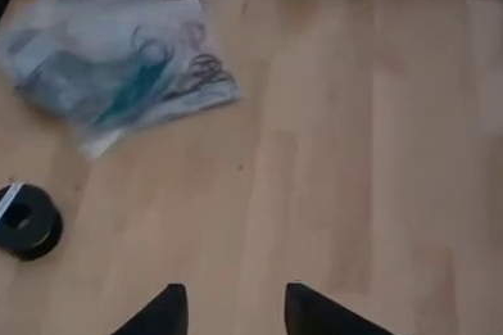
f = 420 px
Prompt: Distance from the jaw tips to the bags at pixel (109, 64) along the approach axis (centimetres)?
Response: Around 40.6 centimetres

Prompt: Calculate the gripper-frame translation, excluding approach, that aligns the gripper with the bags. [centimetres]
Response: Left 11.6 centimetres; up 7.0 centimetres

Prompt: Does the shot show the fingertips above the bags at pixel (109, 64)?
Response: No

